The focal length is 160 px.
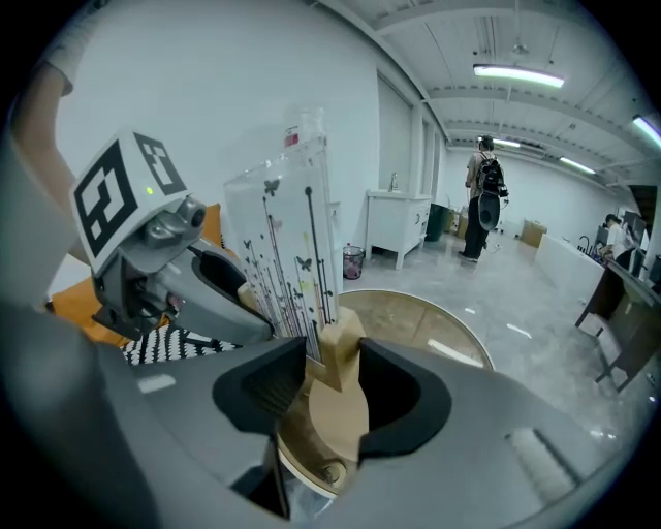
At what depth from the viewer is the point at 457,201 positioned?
3791mm

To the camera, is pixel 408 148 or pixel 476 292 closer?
pixel 476 292

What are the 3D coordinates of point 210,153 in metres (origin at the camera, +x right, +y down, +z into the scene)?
(-0.613, -0.549, 0.569)

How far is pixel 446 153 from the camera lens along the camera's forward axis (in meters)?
3.491

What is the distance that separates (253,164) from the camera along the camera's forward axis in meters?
0.744

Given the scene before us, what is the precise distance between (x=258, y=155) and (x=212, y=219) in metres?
0.453

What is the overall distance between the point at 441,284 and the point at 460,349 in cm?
116.6

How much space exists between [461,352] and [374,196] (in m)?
1.513

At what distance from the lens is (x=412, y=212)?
1414mm

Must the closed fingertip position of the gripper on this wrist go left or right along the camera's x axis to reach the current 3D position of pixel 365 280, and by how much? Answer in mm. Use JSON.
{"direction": "right", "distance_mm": 316}

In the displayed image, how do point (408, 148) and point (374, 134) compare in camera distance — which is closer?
point (374, 134)

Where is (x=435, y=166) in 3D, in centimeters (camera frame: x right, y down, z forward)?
(271.0, -251.2, 327.6)

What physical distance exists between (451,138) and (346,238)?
5131mm

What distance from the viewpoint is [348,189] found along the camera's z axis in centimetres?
133.7

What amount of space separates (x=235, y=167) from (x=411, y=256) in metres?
1.995

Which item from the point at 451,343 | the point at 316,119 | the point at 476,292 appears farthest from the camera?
the point at 476,292

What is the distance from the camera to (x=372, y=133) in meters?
1.331

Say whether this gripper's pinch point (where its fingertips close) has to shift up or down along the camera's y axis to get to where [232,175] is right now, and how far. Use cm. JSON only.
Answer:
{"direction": "up", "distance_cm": 52.2}

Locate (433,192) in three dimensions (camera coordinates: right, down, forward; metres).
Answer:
(2.668, -1.842, 3.493)

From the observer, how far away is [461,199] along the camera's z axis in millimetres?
3683

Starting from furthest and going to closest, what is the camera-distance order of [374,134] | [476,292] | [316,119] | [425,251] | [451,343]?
[425,251], [374,134], [476,292], [316,119], [451,343]

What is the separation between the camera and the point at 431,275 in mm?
1456

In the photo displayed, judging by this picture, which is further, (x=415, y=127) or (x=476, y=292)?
(x=415, y=127)

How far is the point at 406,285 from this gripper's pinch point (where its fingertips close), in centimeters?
140.3

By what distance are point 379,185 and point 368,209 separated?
642 millimetres

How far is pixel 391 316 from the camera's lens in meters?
0.574

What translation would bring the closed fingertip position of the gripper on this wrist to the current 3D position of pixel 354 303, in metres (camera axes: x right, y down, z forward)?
(0.094, 0.103, 0.476)
